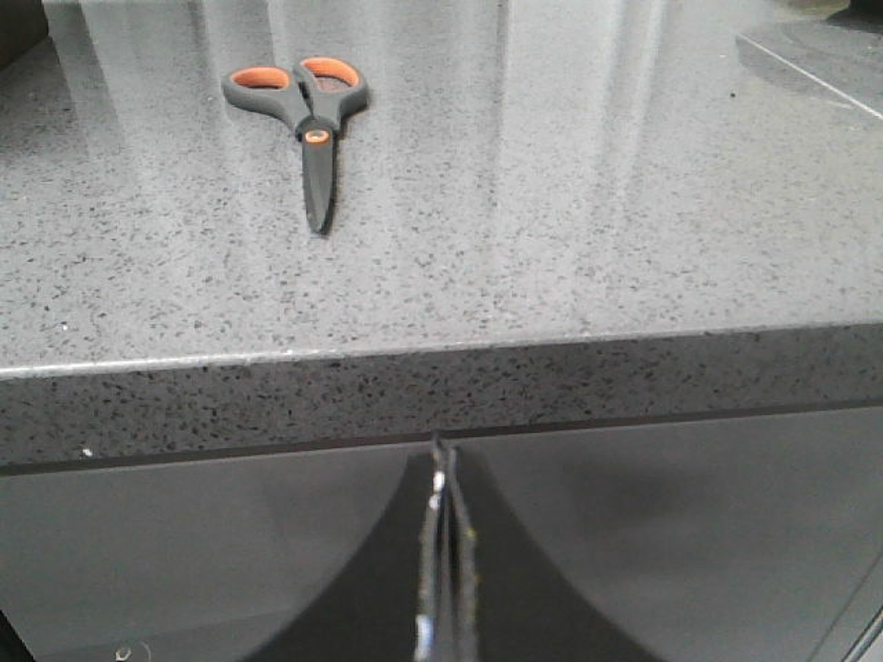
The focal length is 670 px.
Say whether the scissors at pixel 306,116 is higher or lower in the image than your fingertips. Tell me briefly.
The scissors at pixel 306,116 is higher in the image.
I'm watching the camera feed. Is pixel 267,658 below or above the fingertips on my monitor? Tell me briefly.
In the picture, pixel 267,658 is below the fingertips.
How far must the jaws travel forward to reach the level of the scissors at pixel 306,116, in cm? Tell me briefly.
26.4 cm ahead.
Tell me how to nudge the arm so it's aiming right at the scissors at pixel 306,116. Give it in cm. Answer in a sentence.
The move is 6.9 cm left and 4.5 cm up.
